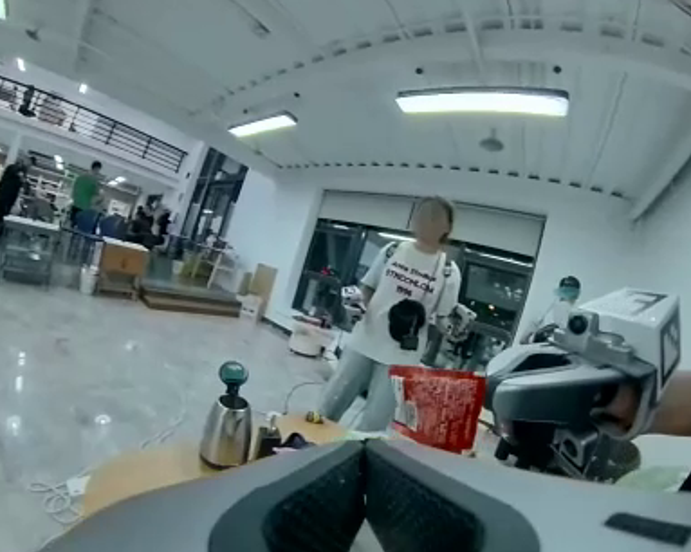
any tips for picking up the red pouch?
Grip it gently, keep it upright.
Range to pixel column 204, row 300 (m)? Use a full sentence.
Pixel column 204, row 300 appears at a camera distance of 4.05 metres.
between pixel column 513, row 397 and pixel column 136, row 390 which is further from camera
Use a full sentence.
Between pixel column 513, row 397 and pixel column 136, row 390, the object deeper in the scene is pixel column 136, row 390.
What's the distance from my viewpoint to pixel column 343, row 183 (m)? Tell me briefly.
Pixel column 343, row 183 sits 4.32 metres from the camera.
How far from the camera would you say the spot near column 435, row 404 is (m)? Use a full sentence.
The spot near column 435, row 404 lies at roughly 0.15 metres from the camera.
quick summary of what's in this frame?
A gripper's view of a table with a metal pitcher and a red pouch, with a person in a white printed t-shirt standing behind it in a large bright workspace.
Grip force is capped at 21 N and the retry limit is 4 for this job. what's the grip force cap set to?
21 N
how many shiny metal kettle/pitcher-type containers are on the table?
There is one.
